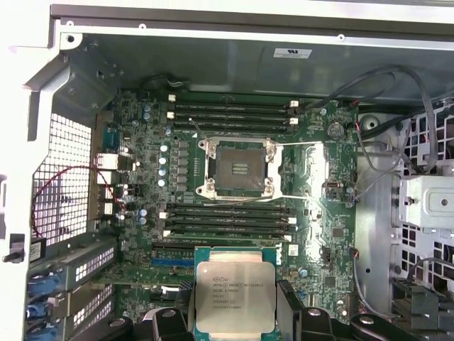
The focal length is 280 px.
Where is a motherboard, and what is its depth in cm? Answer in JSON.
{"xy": [237, 170], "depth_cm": 33.8}
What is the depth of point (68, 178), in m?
0.261
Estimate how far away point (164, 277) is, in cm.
28.2
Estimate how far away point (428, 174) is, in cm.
27.8
